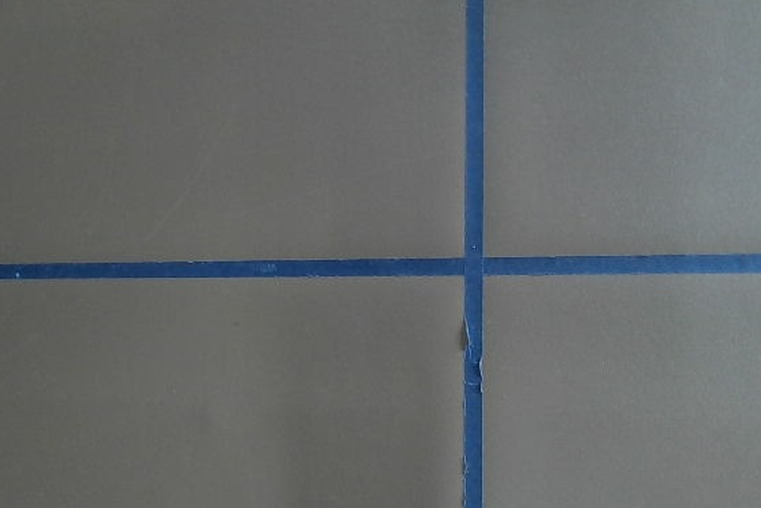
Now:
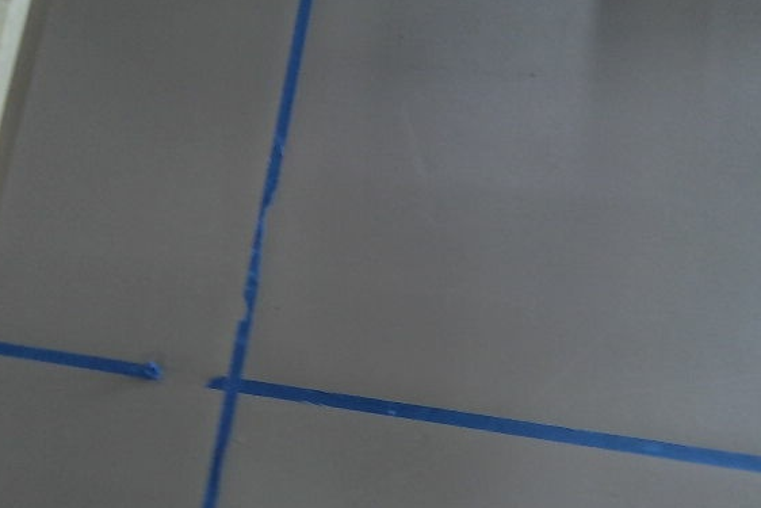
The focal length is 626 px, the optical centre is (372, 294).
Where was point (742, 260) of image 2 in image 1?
[341, 55]
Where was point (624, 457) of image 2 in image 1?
[241, 282]
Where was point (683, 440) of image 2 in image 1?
[296, 256]
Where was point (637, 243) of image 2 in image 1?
[236, 56]
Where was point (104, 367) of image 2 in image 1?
out of view
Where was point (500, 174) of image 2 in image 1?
[98, 8]
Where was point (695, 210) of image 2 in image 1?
[291, 10]
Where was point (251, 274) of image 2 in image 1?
out of view
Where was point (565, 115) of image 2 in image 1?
out of view
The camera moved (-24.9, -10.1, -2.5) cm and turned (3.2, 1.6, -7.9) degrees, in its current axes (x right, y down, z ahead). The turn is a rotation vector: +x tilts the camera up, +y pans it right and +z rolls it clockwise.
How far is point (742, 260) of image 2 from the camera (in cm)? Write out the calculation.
Match in image 1: (341, 55)
Lens distortion: small
Without the rotation = (341, 55) rotated by (-3.2, -1.6, 7.9) degrees = (354, 91)
Disparity in x = 354 - 742 = -388 px
Pixels from centre = 354 - 372 = -18 px
Depth = (focal length * move right - pixels from centre * move ahead) / disparity = (626 * (-24.9) - (-18) * (-2.5)) / (-388) = (-15587.4 - 45) / (-388) = -15632.4 / (-388) = 40.3 cm
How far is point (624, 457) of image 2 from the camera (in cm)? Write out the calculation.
Match in image 1: (241, 282)
Lens distortion: small
Without the rotation = (241, 282) rotated by (-3.2, -1.6, 7.9) degrees = (223, 298)
Disparity in x = 223 - 624 = -401 px
Pixels from centre = 223 - 372 = -149 px
Depth = (focal length * move right - pixels from centre * move ahead) / disparity = (626 * (-24.9) - (-149) * (-2.5)) / (-401) = (-15587.4 - 372.5) / (-401) = -15959.9 / (-401) = 39.8 cm
